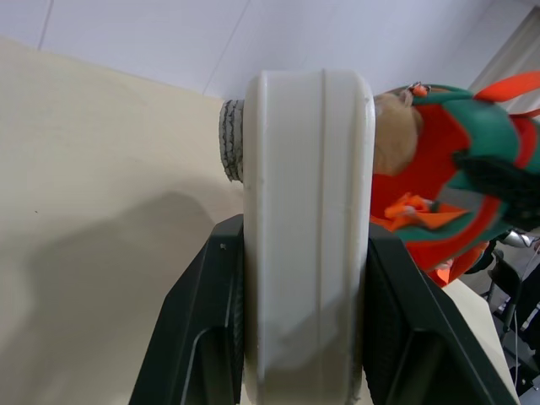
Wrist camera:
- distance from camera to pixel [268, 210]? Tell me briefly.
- Pixel [268, 210] sits 70 millimeters from the camera.
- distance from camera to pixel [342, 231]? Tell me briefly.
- Pixel [342, 231] sits 69 millimeters from the camera.
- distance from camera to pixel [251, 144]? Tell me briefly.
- Pixel [251, 144] sits 72 millimeters from the camera.
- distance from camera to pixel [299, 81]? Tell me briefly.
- Pixel [299, 81] sits 72 millimeters from the camera.
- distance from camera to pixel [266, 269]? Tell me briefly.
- Pixel [266, 269] sits 69 millimeters from the camera.
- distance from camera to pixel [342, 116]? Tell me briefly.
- Pixel [342, 116] sits 71 millimeters from the camera.
